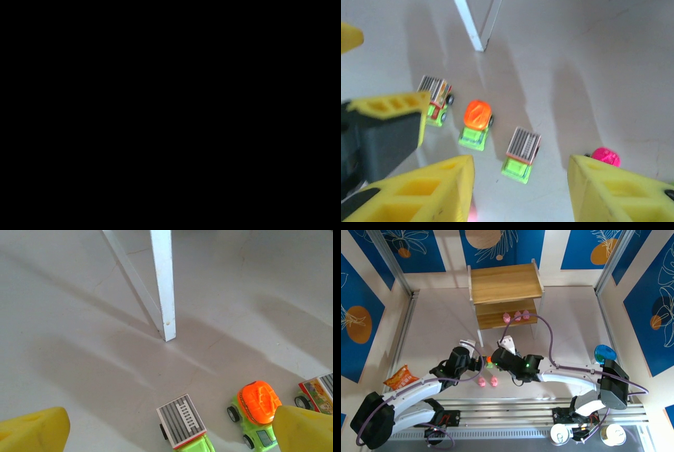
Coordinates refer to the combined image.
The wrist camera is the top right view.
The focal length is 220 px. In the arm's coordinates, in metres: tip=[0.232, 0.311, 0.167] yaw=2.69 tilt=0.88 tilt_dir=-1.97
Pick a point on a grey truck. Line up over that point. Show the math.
Grey truck: at (522, 147)
Where the gripper would land: (528, 175)
Gap right in the picture ≈ -0.005 m
Gap up in the picture ≈ 0.026 m
Picture right, in the arm's axes = (cos(yaw), sin(yaw)) = (cos(2.69), sin(2.69)) = (-0.900, 0.436)
Picture up, in the arm's axes = (-sin(yaw), cos(yaw)) = (-0.436, -0.900)
Move = gap right × picture right + gap up × picture up = -0.005 × (-0.900, 0.436) + 0.026 × (-0.436, -0.900) = (-0.007, -0.026) m
New position = tip + move = (0.232, 0.311) + (-0.007, -0.026) = (0.225, 0.285) m
Distance to move = √((-0.007)² + (-0.026)²) = 0.027 m
Lined up before the move (within 0.02 m)? 0.027 ≥ 0.02, so no
